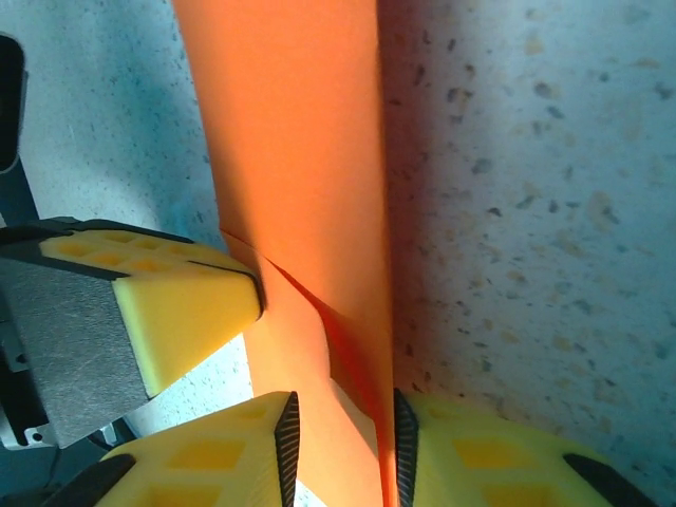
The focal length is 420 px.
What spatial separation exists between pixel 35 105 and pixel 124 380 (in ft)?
1.195

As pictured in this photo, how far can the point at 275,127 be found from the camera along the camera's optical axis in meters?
0.105

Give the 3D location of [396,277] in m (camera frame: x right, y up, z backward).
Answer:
(0.013, -0.004, -0.094)

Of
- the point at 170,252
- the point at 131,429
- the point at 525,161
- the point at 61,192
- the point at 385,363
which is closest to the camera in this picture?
the point at 525,161

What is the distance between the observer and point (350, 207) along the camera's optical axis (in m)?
0.093

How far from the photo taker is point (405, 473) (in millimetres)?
78

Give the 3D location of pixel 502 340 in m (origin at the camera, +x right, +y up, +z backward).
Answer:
(0.031, -0.016, -0.078)

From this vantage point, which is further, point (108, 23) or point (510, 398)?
point (108, 23)

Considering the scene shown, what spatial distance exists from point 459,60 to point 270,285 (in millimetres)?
83

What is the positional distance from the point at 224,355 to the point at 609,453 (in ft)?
0.504

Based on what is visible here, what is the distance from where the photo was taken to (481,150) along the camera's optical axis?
71 mm

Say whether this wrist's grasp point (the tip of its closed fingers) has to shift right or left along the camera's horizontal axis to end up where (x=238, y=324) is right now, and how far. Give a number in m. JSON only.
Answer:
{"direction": "left", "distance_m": 0.032}

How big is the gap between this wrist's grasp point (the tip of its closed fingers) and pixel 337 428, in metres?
0.036

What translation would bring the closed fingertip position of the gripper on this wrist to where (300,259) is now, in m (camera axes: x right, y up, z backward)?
(-0.012, 0.034, -0.020)

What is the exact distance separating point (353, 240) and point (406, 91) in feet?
0.111

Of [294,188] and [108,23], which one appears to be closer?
[294,188]

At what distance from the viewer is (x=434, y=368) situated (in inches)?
3.66

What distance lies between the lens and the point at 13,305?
10.7 centimetres

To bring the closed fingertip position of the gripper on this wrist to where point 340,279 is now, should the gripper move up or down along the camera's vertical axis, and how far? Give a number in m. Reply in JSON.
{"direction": "up", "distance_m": 0.029}

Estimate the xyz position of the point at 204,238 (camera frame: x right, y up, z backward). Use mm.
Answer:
(-54, 8, -166)

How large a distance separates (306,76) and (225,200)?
0.198 feet

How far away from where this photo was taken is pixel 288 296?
0.122 meters

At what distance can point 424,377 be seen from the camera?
96mm

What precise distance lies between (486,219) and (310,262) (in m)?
0.050

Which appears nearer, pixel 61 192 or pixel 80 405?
pixel 80 405

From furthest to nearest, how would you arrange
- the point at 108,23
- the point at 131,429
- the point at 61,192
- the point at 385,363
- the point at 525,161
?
1. the point at 131,429
2. the point at 61,192
3. the point at 108,23
4. the point at 385,363
5. the point at 525,161

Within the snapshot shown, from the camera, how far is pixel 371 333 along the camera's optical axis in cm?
10.0
